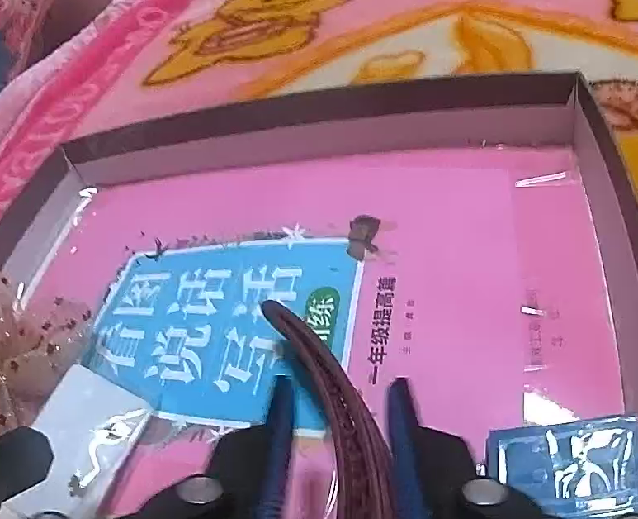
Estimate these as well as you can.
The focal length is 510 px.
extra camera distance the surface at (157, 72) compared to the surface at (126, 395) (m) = 0.231
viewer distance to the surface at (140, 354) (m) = 0.200
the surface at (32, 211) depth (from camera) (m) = 0.271
